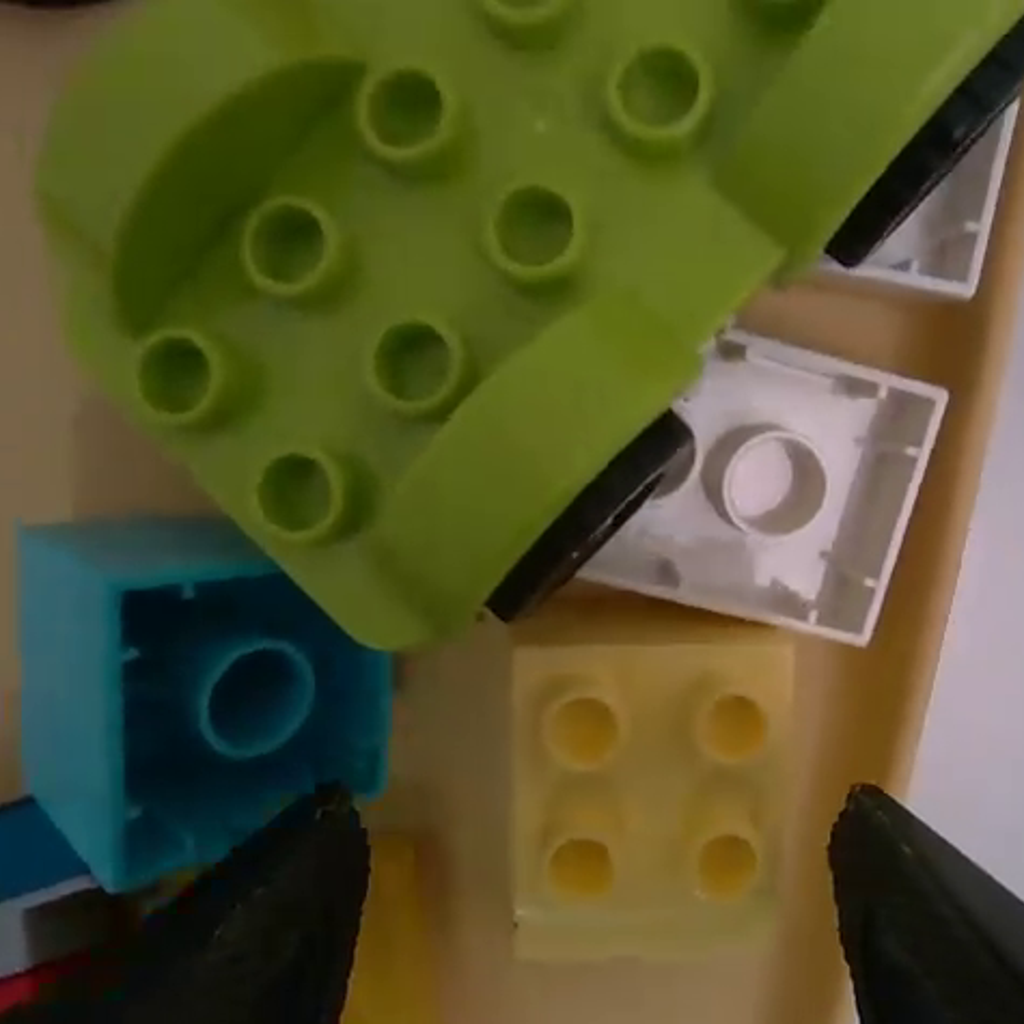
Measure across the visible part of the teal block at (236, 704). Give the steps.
True size ≈ 4.0 cm
Opposite edges: (22, 707), (388, 702)
Size in the image = √((388 - 22)² + (707 - 702)²) = 366 px
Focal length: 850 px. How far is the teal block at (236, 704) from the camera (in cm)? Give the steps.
Distance = focal length · true size / size in the image = 850 · 4.0 / 366 = 9.3 cm
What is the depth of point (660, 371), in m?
0.07
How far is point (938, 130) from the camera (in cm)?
7.0
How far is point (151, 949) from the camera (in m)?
0.06
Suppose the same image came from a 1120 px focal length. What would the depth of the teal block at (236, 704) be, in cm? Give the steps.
Distance = focal length · true size / size in the image = 1120 · 4.0 / 366 = 12.2 cm
